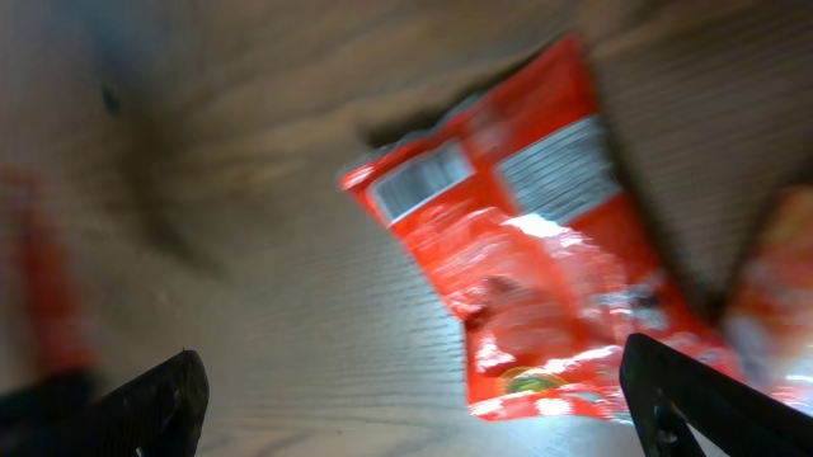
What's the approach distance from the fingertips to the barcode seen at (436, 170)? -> Approx. 90mm
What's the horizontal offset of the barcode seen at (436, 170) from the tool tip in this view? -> Right: 13mm
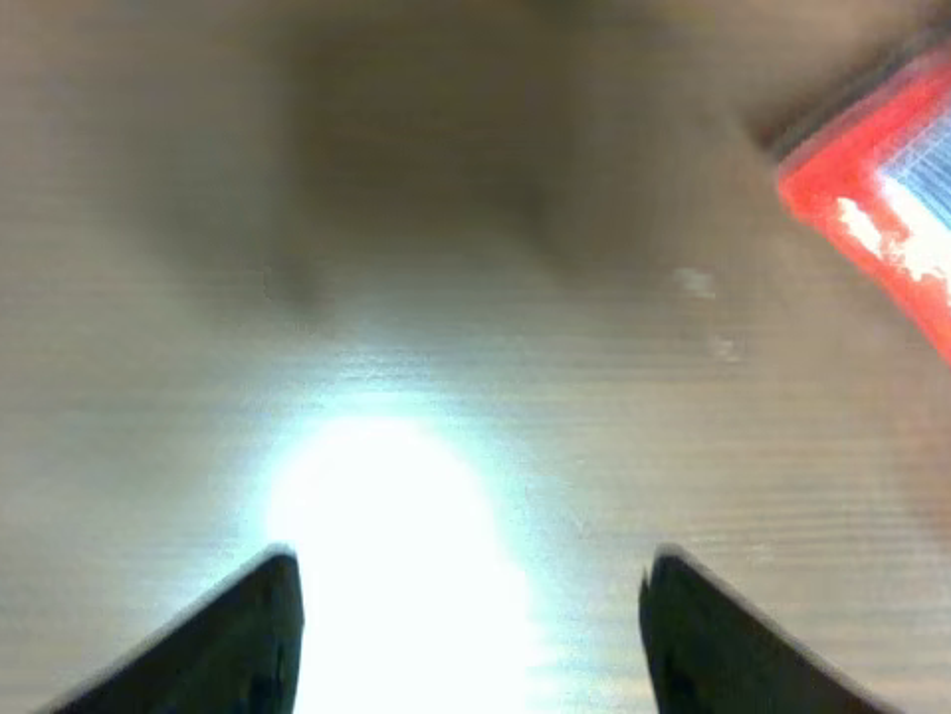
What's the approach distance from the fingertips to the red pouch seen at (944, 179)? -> Approx. 72mm
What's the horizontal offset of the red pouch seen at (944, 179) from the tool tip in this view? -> Right: 105mm
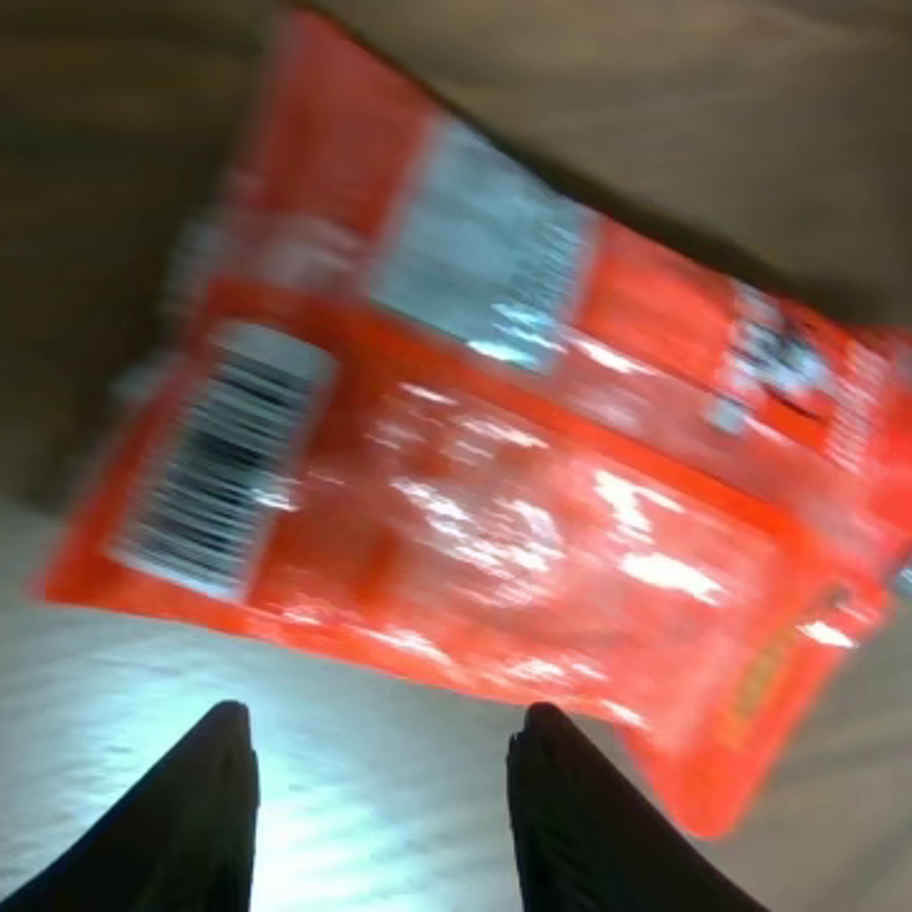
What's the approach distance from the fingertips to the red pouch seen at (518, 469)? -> Approx. 45mm
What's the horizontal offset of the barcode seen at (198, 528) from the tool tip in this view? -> Left: 27mm
